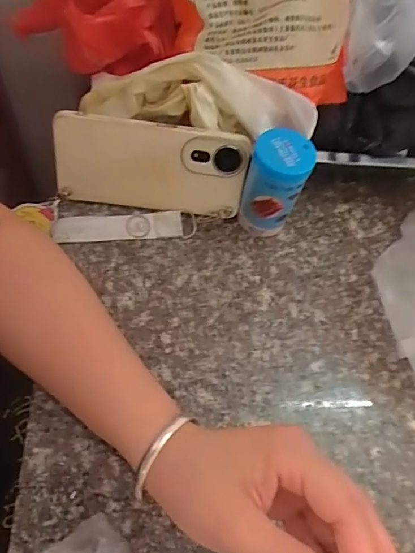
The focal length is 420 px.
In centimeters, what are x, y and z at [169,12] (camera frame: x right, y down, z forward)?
(-3.2, -22.8, 36.6)

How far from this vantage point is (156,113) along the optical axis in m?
0.366

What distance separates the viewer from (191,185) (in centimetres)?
37.7

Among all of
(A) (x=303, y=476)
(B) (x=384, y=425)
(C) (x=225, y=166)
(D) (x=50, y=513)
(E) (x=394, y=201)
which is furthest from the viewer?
(E) (x=394, y=201)

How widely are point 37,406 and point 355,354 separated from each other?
0.252m

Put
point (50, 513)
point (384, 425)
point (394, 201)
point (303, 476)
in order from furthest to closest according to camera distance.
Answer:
point (394, 201)
point (384, 425)
point (50, 513)
point (303, 476)

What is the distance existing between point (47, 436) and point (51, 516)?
0.050 meters

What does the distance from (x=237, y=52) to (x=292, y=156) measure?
104mm

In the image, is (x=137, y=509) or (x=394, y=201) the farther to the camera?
(x=394, y=201)

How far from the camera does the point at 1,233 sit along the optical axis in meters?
0.287

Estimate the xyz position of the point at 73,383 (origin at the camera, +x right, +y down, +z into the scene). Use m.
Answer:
(-0.082, 0.065, 0.258)

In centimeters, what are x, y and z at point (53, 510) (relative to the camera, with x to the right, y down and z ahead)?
(-9.9, 15.1, 27.4)

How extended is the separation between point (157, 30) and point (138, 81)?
6.4 centimetres

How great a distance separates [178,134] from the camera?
34.8cm

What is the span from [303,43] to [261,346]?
0.839 feet

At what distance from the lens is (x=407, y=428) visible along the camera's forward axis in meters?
0.329

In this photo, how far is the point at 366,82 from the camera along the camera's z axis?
38.5 centimetres

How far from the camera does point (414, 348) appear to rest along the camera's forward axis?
346mm

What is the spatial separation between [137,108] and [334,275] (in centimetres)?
23.1

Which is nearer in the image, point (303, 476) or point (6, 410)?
point (303, 476)

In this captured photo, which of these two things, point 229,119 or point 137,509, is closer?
point 137,509

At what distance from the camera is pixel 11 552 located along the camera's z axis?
0.854 ft

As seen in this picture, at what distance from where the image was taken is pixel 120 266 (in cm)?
36.5
